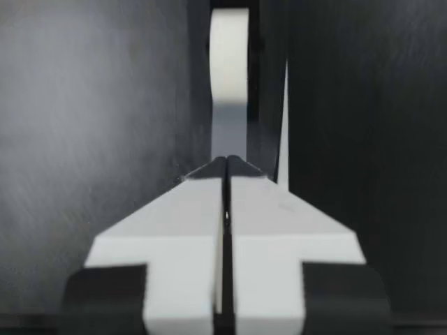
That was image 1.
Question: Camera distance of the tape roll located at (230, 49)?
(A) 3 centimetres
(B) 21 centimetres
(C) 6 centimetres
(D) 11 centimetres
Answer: (B) 21 centimetres

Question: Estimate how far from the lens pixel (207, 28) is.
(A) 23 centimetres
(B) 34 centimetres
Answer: (A) 23 centimetres

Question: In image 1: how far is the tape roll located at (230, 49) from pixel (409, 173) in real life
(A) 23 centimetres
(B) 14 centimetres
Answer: (B) 14 centimetres

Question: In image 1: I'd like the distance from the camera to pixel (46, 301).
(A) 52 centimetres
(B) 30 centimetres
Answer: (B) 30 centimetres

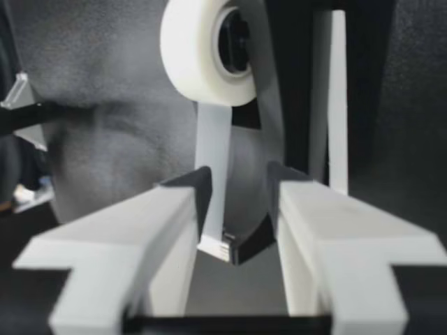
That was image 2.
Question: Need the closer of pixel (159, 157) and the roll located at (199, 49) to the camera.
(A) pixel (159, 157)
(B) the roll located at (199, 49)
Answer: (B) the roll located at (199, 49)

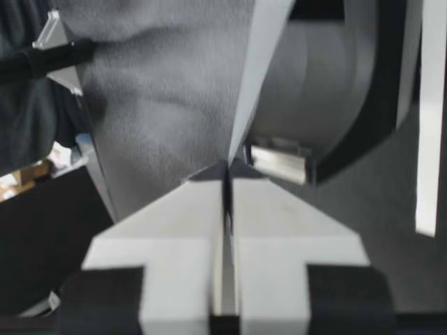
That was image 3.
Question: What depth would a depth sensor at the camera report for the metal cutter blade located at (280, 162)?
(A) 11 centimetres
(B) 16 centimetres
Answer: (B) 16 centimetres

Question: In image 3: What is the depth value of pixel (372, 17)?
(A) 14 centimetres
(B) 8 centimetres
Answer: (A) 14 centimetres

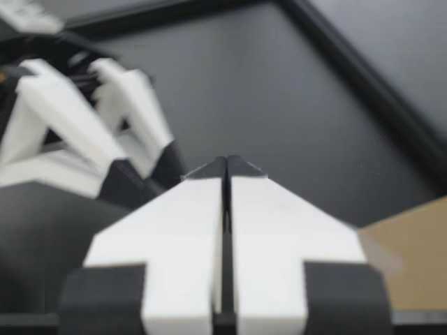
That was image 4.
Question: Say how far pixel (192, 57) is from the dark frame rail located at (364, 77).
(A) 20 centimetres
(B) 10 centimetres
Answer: (A) 20 centimetres

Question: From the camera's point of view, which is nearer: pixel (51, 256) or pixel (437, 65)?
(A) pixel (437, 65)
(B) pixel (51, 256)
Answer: (B) pixel (51, 256)

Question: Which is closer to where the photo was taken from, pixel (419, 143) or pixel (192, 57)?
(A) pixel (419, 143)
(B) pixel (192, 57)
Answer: (A) pixel (419, 143)

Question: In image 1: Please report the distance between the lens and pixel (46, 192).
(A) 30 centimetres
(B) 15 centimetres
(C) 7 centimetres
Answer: (A) 30 centimetres

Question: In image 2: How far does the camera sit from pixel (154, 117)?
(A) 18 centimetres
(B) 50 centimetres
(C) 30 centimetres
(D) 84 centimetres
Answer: (C) 30 centimetres

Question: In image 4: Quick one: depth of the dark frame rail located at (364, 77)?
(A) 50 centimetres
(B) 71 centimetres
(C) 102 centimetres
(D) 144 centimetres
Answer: (A) 50 centimetres

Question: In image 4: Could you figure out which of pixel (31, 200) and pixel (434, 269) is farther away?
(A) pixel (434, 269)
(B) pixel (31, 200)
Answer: (B) pixel (31, 200)

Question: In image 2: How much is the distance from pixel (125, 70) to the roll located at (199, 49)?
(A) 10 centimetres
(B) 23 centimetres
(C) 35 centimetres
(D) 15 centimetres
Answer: (D) 15 centimetres

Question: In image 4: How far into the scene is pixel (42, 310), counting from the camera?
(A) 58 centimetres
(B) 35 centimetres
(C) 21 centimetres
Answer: (B) 35 centimetres

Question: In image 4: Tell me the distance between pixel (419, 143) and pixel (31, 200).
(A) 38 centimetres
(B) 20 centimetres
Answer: (A) 38 centimetres

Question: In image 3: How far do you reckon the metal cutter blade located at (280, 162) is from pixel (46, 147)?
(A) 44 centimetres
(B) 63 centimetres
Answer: (B) 63 centimetres

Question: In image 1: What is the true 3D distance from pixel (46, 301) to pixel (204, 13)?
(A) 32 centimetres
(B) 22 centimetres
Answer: (B) 22 centimetres

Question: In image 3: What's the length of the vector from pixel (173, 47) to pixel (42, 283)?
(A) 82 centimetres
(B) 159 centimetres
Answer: (B) 159 centimetres

